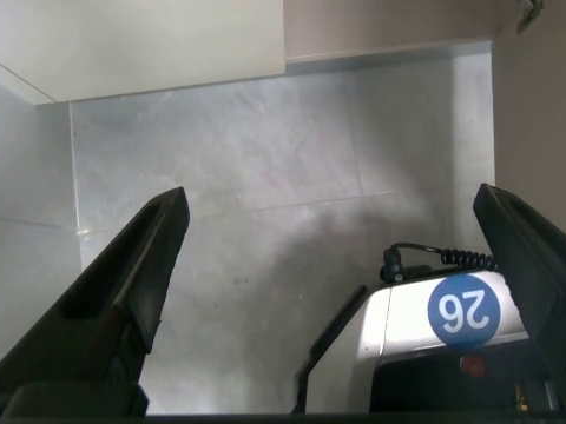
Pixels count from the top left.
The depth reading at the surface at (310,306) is 71.6 cm.
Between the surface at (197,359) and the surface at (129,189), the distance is 34.3 cm.
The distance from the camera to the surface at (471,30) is 63.7 cm.
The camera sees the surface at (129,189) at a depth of 74.8 cm.
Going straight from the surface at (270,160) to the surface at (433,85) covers 36.8 cm.
